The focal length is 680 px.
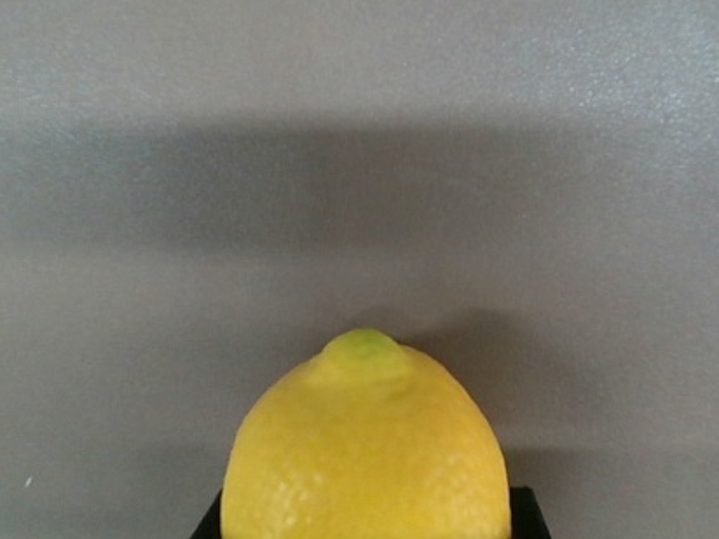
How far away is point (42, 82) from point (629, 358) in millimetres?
154

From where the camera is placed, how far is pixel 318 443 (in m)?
0.125

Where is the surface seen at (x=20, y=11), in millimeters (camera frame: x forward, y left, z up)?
(166, 80, 61)

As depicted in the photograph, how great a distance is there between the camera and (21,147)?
0.173 m

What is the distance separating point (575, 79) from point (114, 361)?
0.133m

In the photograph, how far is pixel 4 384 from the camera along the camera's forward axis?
0.189 meters

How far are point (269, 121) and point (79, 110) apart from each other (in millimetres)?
47

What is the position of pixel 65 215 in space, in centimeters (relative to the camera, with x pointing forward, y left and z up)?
(17.5, 7.3, 1.3)

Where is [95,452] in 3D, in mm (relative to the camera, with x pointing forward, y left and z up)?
(187, 70, -49)

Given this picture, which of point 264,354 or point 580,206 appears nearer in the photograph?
point 580,206

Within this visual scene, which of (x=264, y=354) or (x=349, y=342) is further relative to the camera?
(x=264, y=354)

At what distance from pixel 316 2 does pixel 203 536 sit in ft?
0.379

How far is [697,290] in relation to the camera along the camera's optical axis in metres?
0.146

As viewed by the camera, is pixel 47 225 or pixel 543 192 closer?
pixel 543 192

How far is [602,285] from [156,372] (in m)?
0.114

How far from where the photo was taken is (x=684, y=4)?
136 millimetres

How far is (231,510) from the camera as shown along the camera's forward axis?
0.424ft

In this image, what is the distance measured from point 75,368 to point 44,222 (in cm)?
3.9

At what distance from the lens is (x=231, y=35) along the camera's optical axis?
0.157m

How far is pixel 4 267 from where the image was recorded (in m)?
0.181

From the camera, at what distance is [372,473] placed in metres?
0.121
